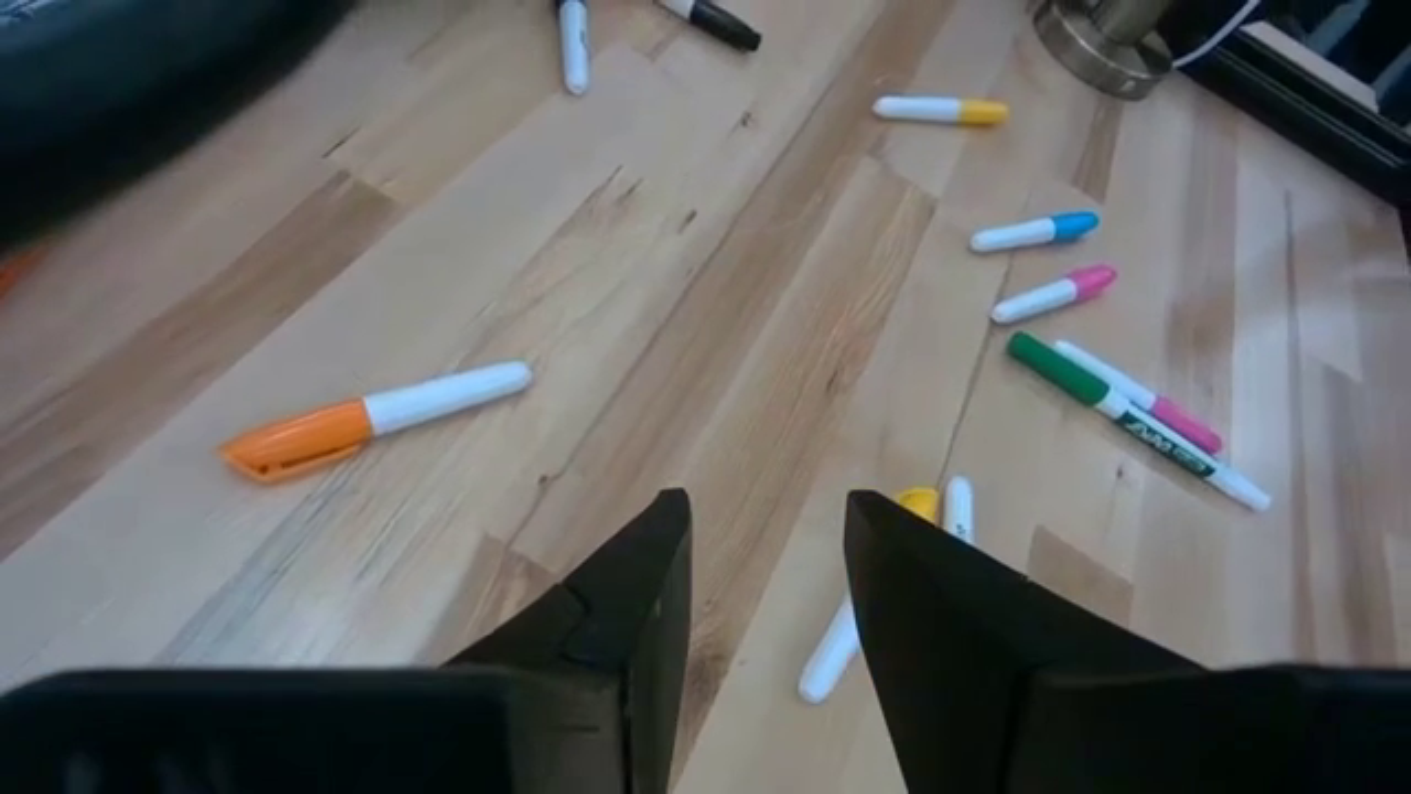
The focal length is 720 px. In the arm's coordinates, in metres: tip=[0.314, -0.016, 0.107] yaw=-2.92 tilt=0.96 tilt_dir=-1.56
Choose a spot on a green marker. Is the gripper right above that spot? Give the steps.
Green marker: at (1085, 387)
Going straight down, the gripper lands at: (630, 688)
Gap right in the image ≈ 0.193 m
Gap up in the image ≈ 0.134 m
Image right, in the arm's axes = (cos(yaw), sin(yaw)) = (cos(-2.92), sin(-2.92)) = (-0.976, -0.220)
Image up, in the arm's axes = (-sin(yaw), cos(yaw)) = (0.220, -0.976)
Move = gap right × image right + gap up × image up = 0.193 × (-0.976, -0.220) + 0.134 × (0.220, -0.976) = (-0.159, -0.173) m
Target = tip + move = (0.314, -0.016) + (-0.159, -0.173) = (0.155, -0.189) m
Length of the move = √((-0.159)² + (-0.173)²) = 0.235 m
Lined up (within 0.02 m)? 0.235 ≥ 0.02, so no
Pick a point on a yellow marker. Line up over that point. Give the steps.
Yellow marker: at (905, 109)
Going straight down, the gripper lands at: (630, 688)
Gap right in the image ≈ 0.127 m
Gap up in the image ≈ 0.296 m
Image right, in the arm's axes = (cos(yaw), sin(yaw)) = (cos(-2.92), sin(-2.92)) = (-0.976, -0.220)
Image up, in the arm's axes = (-sin(yaw), cos(yaw)) = (0.220, -0.976)
Move = gap right × image right + gap up × image up = 0.127 × (-0.976, -0.220) + 0.296 × (0.220, -0.976) = (-0.059, -0.317) m
Target = tip + move = (0.314, -0.016) + (-0.059, -0.317) = (0.255, -0.333) m
Length of the move = √((-0.059)² + (-0.317)²) = 0.322 m
Lined up before moving (within 0.02 m)? 0.322 ≥ 0.02, so no
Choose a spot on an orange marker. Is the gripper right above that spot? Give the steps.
Orange marker: at (296, 444)
Going straight down, the gripper lands at: (630, 688)
Gap right in the image ≈ -0.103 m
Gap up in the image ≈ 0.057 m
Image right, in the arm's axes = (cos(yaw), sin(yaw)) = (cos(-2.92), sin(-2.92)) = (-0.976, -0.220)
Image up, in the arm's axes = (-sin(yaw), cos(yaw)) = (0.220, -0.976)
Move = gap right × image right + gap up × image up = -0.103 × (-0.976, -0.220) + 0.057 × (0.220, -0.976) = (0.113, -0.033) m
Target = tip + move = (0.314, -0.016) + (0.113, -0.033) = (0.427, -0.049) m
Length of the move = √(0.113² + (-0.033)²) = 0.118 m
Lined up (within 0.02 m)? 0.118 ≥ 0.02, so no
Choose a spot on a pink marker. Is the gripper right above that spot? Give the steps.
Pink marker: at (1154, 404)
Going straight down, the gripper lands at: (630, 688)
Gap right in the image ≈ 0.228 m
Gap up in the image ≈ 0.130 m
Image right, in the arm's axes = (cos(yaw), sin(yaw)) = (cos(-2.92), sin(-2.92)) = (-0.976, -0.220)
Image up, in the arm's axes = (-sin(yaw), cos(yaw)) = (0.220, -0.976)
Move = gap right × image right + gap up × image up = 0.228 × (-0.976, -0.220) + 0.130 × (0.220, -0.976) = (-0.194, -0.177) m
Target = tip + move = (0.314, -0.016) + (-0.194, -0.177) = (0.120, -0.193) m
Length of the move = √((-0.194)² + (-0.177)²) = 0.263 m
Lined up (within 0.02 m)? 0.263 ≥ 0.02, so no
